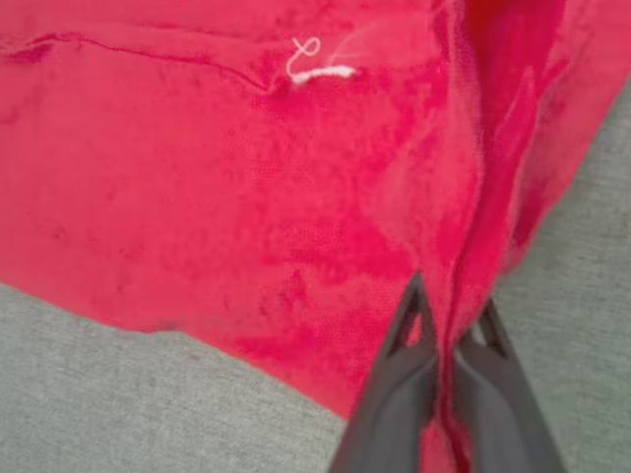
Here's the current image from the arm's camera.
depth check: the garment seen at <204, 153> vs point <390, 233>, which is farther Answer: The garment seen at <204, 153> sits farther back.
What's the depth to point <369, 128>? Answer: Depth: 15.3 centimeters.
Is point <351, 326> or point <571, 315> the nearer one? Answer: Should be point <571, 315>.
Work out how far point <295, 359> is from the camera's viewpoint. Answer: Its depth is about 15.6 centimeters.
Checking: how far is point <265, 305> from my camera right now? Answer: I'd estimate 16.4 centimeters.
What's the distance from my viewpoint to point <346, 127>? Answer: Close to 15.7 centimeters.
